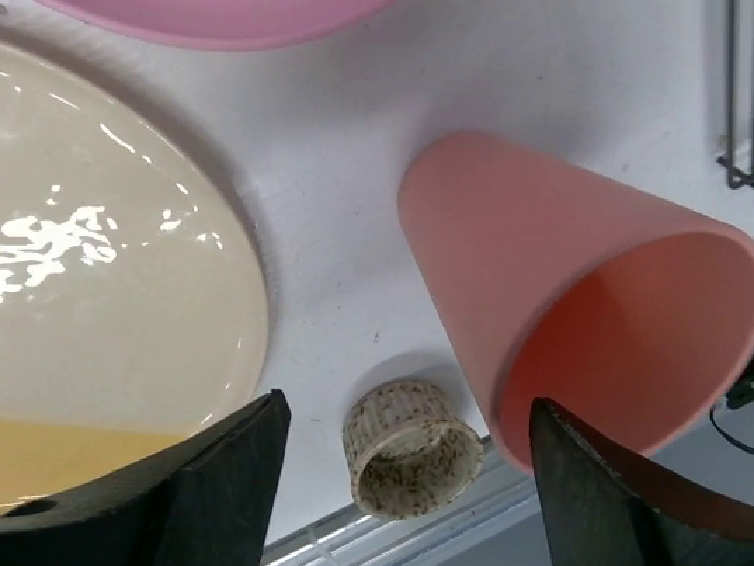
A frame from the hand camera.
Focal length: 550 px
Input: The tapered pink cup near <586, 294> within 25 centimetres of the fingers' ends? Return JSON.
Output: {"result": true}
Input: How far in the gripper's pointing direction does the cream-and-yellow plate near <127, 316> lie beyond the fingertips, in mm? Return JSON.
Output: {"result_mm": 64}
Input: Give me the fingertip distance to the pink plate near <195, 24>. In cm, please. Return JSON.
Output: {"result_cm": 12.9}
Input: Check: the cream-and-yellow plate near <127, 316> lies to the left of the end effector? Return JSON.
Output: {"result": true}
